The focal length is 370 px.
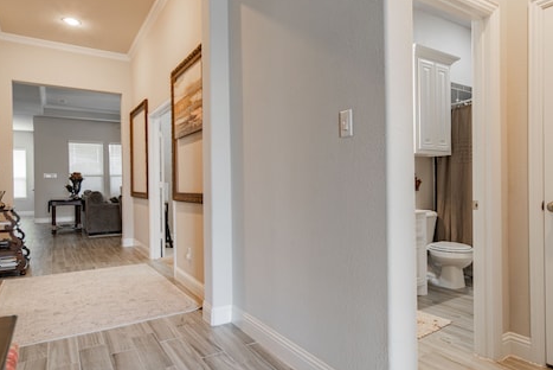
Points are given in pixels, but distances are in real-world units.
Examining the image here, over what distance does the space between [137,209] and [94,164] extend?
547cm

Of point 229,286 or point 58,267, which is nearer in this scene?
point 229,286

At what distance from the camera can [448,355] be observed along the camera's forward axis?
203 centimetres

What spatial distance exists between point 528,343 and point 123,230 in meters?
5.70

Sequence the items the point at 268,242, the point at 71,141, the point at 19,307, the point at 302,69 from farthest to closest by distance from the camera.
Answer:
the point at 71,141
the point at 19,307
the point at 268,242
the point at 302,69

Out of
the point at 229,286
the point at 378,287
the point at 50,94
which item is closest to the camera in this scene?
the point at 378,287

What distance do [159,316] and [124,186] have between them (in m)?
3.85

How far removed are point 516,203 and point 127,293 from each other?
3222mm

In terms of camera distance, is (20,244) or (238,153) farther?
(20,244)

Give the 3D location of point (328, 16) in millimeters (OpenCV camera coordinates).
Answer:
(239, -759, 1635)

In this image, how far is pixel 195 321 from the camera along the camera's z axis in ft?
8.77

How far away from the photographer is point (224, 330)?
2487 millimetres

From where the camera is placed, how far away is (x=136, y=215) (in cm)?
582

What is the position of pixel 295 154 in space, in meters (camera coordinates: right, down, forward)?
(0.10, -0.16, 1.89)

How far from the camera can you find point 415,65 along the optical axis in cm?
315

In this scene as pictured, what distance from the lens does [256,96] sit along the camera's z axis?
2.27 m

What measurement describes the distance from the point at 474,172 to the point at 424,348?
3.58 ft

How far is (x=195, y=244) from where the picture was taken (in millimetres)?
3415

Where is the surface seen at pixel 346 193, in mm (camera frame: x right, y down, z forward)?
(303, 38, 1543)

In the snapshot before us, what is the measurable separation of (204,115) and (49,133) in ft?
29.1

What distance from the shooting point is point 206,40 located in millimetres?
2670

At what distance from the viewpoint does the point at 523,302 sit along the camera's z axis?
194 centimetres

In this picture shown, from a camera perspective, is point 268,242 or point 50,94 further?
point 50,94
